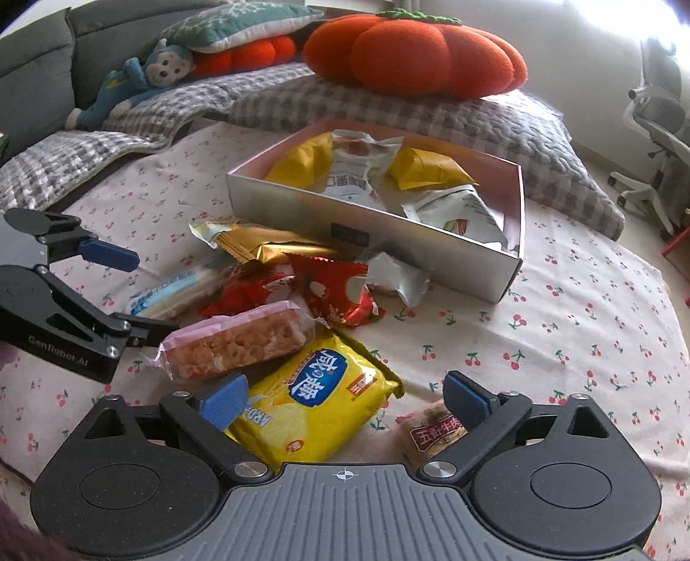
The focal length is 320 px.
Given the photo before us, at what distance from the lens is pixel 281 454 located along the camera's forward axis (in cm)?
13.1

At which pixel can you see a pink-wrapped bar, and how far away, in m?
(242,341), 0.158 m

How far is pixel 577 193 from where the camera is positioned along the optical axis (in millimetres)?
325

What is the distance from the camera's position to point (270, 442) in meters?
0.135

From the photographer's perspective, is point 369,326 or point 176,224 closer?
point 369,326

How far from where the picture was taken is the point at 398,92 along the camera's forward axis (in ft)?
1.235

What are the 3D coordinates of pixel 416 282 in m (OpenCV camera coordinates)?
(0.049, -0.011, 0.223)

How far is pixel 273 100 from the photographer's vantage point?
434 mm

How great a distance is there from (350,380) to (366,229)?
0.414 ft

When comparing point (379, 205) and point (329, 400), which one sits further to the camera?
point (379, 205)

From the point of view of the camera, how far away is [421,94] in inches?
15.83

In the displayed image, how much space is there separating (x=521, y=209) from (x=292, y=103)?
0.373 metres

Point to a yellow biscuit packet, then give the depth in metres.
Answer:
[319,405], 0.143 metres

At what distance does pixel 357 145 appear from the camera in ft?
0.885

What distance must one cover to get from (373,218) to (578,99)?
2194mm

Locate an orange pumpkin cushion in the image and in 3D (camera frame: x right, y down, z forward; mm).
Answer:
(414, 54), at (87, -310, 319)

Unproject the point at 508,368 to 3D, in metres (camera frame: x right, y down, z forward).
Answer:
(0.108, 0.047, 0.192)

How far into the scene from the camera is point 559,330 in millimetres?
214

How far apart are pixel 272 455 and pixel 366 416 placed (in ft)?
0.157

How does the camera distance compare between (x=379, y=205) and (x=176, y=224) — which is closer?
(x=379, y=205)
